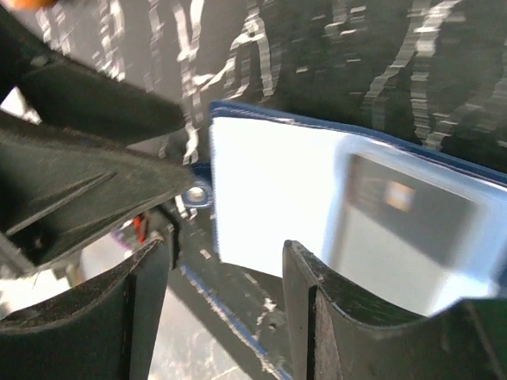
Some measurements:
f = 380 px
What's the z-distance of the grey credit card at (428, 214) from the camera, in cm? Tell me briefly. From the viewpoint of this photo, the grey credit card at (428, 214) is 14.5cm away.
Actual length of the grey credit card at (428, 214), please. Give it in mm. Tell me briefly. The true length of the grey credit card at (428, 214), not its pixel size, is 50mm.
